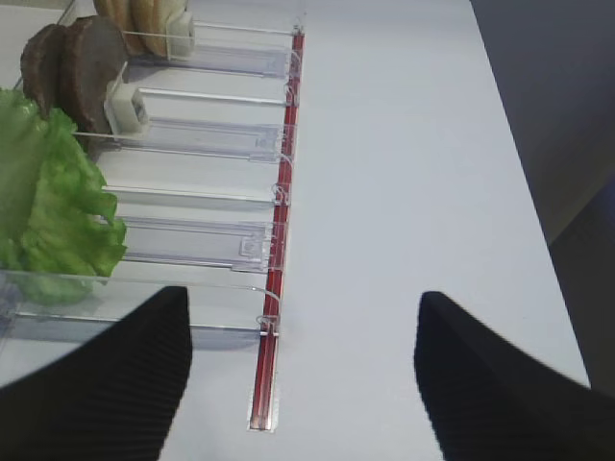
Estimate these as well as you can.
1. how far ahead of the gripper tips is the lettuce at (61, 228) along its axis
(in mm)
146 millimetres
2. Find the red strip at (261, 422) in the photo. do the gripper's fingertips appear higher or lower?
higher
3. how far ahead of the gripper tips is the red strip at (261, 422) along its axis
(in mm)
99 millimetres
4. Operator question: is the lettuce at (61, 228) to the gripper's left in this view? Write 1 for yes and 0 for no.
1
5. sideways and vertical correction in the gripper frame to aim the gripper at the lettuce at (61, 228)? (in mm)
left by 142 millimetres / down by 38 millimetres
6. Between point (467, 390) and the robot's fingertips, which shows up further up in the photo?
the robot's fingertips
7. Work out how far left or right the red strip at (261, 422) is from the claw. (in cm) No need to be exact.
left by 3 centimetres
